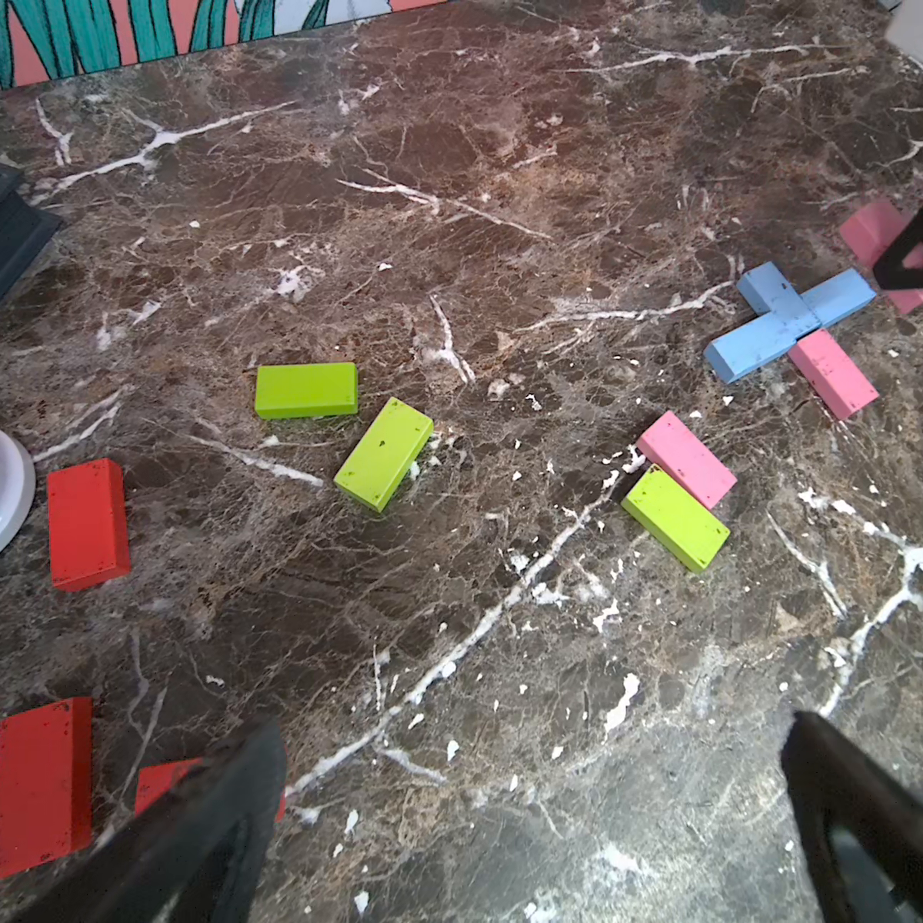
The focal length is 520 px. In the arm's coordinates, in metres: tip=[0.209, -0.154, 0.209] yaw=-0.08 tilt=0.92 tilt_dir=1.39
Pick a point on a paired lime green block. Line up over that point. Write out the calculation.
Paired lime green block: at (295, 389)
Where the gripper would land: (482, 718)
Offset right in the picture ≈ -0.122 m
Offset up in the picture ≈ 0.171 m
Picture right, in the arm's axes = (cos(yaw), sin(yaw)) = (cos(-0.08), sin(-0.08)) = (0.997, -0.080)
Picture up, in the arm's axes = (-sin(yaw), cos(yaw)) = (0.080, 0.997)
Move = offset right × picture right + offset up × picture up = -0.122 × (0.997, -0.080) + 0.171 × (0.080, 0.997) = (-0.108, 0.180) m
Goal = tip + move = (0.209, -0.154) + (-0.108, 0.180) = (0.101, 0.026) m
Length of the move = √((-0.108)² + 0.180²) = 0.210 m
Lined up already (within 0.02 m)? 0.210 ≥ 0.02, so no
